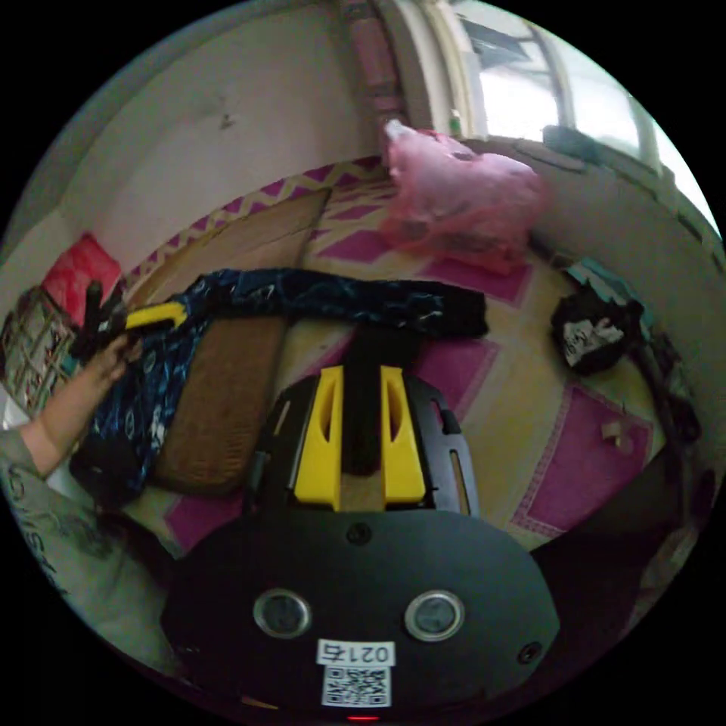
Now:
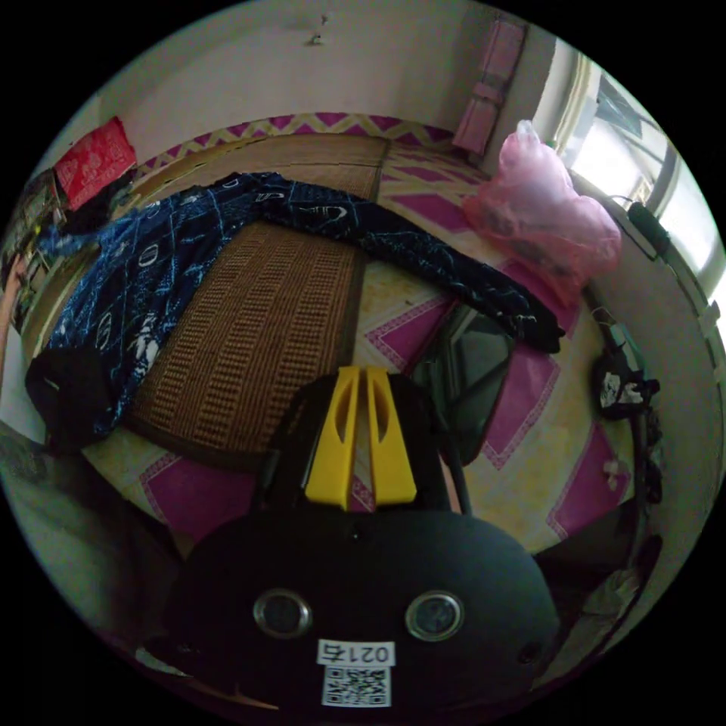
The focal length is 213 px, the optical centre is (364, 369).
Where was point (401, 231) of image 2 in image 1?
[313, 286]
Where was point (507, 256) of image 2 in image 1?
[431, 258]
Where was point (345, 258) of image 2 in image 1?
[274, 329]
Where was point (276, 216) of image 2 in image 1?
[228, 311]
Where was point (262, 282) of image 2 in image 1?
[221, 368]
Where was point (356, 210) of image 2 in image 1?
[281, 283]
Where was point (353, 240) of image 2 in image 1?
[280, 311]
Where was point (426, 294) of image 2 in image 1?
[338, 333]
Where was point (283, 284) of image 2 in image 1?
[234, 365]
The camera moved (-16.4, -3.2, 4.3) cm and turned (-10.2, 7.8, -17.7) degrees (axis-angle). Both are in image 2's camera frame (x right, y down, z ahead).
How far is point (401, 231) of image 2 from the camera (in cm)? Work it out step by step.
Match in image 1: (313, 286)
Lens distortion: too large to triangulate
Depth: about 35.2 cm
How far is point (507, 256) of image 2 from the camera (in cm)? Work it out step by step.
Match in image 1: (431, 258)
Lens distortion: too large to triangulate
Depth: about 43.3 cm
